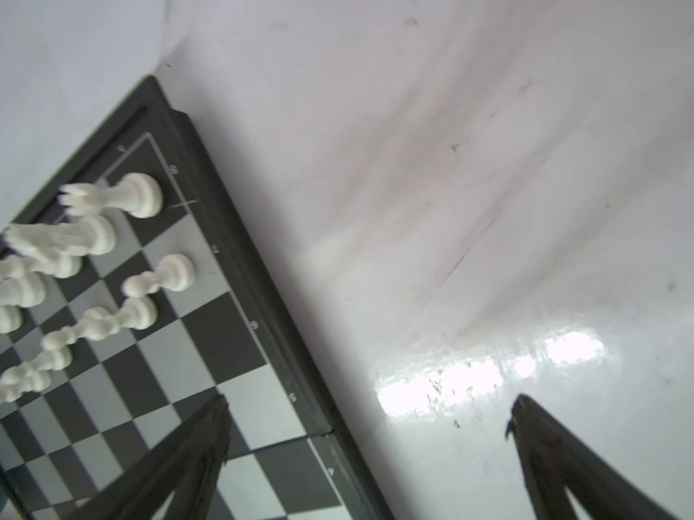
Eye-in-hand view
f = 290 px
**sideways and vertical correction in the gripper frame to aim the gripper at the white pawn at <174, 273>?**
8.3 centimetres left, then 2.0 centimetres up.

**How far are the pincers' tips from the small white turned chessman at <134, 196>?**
Roughly 12.1 centimetres.

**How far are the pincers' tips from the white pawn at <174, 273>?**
Roughly 9.8 centimetres.

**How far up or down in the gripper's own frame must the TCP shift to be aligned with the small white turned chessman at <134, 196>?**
5.1 centimetres up.

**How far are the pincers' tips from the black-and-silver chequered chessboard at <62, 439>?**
Roughly 23.7 centimetres.

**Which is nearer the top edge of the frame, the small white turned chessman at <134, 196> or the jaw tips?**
The small white turned chessman at <134, 196>.

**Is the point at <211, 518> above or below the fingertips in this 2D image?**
Below.

